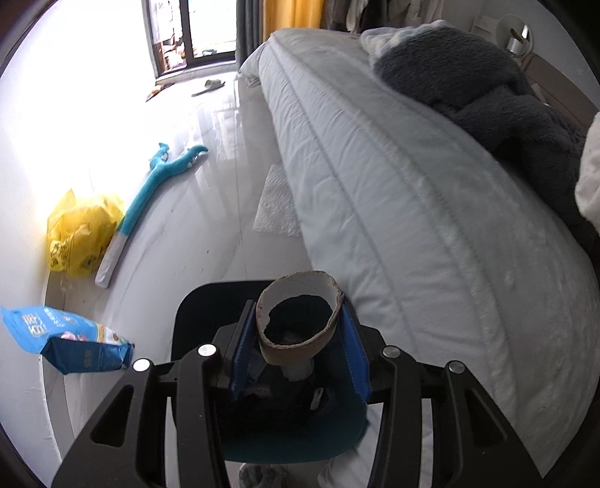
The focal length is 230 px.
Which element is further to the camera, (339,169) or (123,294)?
(123,294)

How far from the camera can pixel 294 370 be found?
1.430 feet

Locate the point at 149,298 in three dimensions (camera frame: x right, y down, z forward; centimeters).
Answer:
(-40.3, 13.6, 52.3)

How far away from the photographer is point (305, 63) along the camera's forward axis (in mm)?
350

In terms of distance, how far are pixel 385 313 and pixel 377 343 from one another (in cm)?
11.1

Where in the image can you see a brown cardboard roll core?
[298,330]

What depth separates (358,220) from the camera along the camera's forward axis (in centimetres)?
22.0

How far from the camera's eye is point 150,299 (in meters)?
0.522

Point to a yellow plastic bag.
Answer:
[81, 233]

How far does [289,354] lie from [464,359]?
0.119 metres

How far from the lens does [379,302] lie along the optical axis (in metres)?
0.193

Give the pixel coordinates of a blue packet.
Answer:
(68, 342)

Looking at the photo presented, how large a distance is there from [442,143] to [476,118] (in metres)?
0.068

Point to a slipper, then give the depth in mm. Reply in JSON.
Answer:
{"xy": [212, 85], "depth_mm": 1166}

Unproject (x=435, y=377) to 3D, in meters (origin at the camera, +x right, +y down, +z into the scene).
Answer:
(0.050, 0.047, 0.063)

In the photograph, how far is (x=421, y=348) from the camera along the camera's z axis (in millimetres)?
143

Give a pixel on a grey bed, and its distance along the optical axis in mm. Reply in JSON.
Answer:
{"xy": [413, 210], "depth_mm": 165}

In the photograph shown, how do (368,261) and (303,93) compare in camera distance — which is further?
(303,93)

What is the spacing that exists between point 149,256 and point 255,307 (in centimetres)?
63.4

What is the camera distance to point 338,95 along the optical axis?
0.254 metres

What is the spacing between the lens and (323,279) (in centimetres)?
12.8

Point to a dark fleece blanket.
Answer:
[476, 71]

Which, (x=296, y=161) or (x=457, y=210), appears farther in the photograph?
(x=296, y=161)
